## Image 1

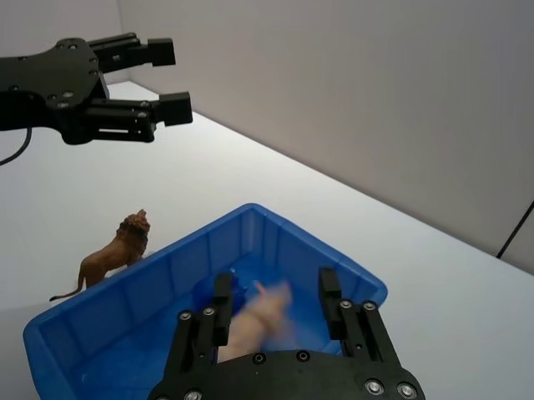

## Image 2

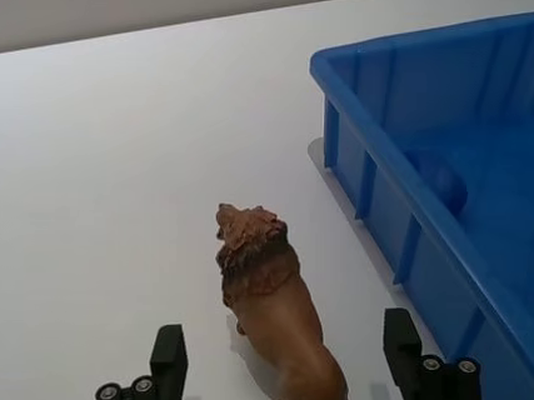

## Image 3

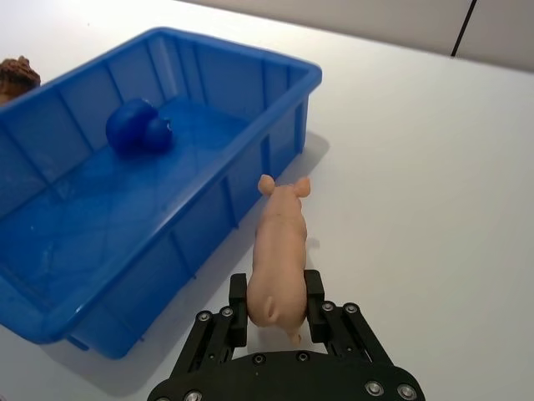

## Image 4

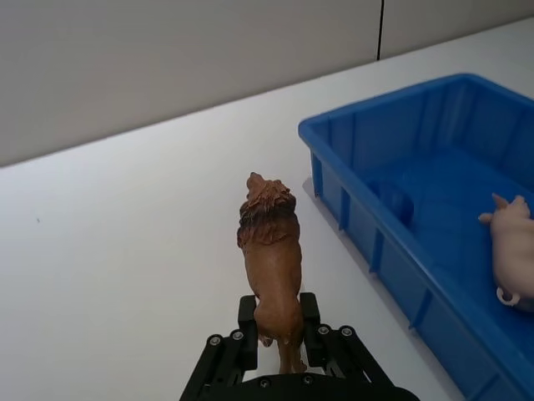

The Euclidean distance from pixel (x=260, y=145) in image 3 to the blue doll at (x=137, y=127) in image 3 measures 12.6 centimeters.
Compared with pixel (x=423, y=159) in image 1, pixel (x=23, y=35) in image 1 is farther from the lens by 26.2 centimeters.
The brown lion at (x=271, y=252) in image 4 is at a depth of 16.2 centimeters.
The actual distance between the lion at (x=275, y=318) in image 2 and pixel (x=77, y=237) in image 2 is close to 14.7 centimeters.
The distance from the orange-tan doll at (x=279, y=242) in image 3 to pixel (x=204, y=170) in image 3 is 5.7 centimeters.
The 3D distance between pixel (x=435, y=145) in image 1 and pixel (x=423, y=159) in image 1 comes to 2.6 centimeters.
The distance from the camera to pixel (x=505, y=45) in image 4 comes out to 51.5 centimeters.
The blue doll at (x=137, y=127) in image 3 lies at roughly 28.1 centimeters from the camera.
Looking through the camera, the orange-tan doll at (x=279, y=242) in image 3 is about 16.9 centimeters away.
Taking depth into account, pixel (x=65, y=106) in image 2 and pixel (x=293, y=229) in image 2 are 19.8 centimeters apart.
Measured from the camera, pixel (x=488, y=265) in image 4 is 23.0 centimeters away.
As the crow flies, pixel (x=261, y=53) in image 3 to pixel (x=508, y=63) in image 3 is 30.6 centimeters.
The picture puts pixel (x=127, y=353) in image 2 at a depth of 22.8 centimeters.
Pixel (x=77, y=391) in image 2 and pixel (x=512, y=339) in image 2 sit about 17.2 centimeters from each other.
